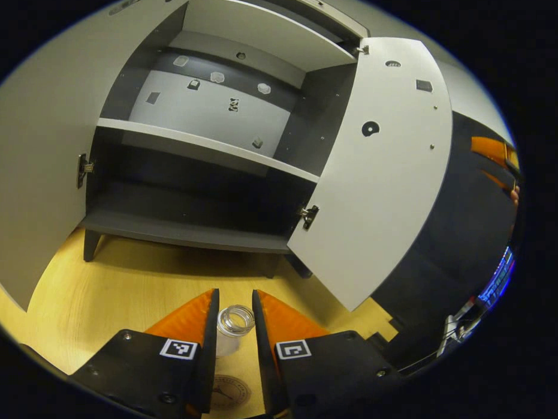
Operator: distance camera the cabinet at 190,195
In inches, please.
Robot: 19
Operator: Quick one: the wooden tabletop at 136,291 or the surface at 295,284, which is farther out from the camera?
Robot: surface at 295,284
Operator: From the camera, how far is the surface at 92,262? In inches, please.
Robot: 10
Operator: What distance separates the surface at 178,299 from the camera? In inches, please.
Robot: 12
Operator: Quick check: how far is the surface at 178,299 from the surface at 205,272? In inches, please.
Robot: 5
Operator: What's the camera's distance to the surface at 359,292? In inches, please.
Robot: 12
